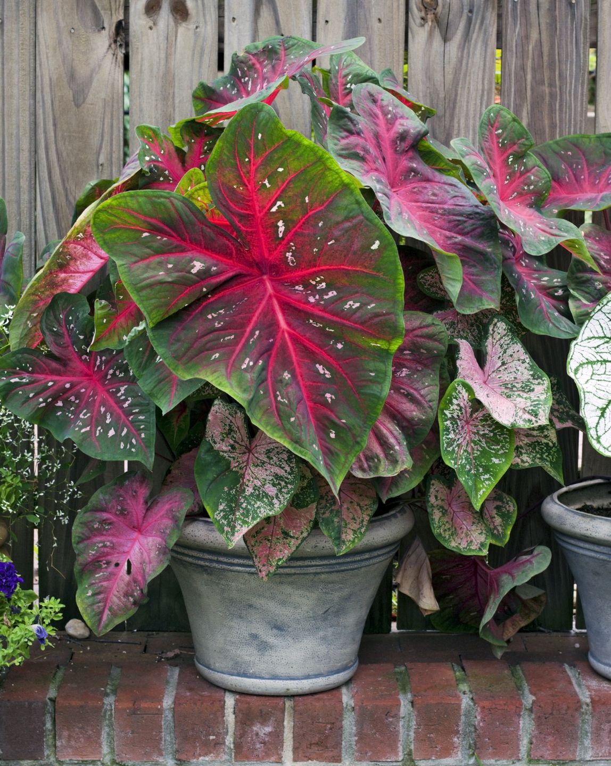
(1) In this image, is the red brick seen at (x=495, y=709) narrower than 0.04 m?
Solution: no
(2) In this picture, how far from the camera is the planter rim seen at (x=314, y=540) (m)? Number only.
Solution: 1.57
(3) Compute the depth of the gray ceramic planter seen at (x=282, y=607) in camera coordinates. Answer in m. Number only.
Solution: 1.59
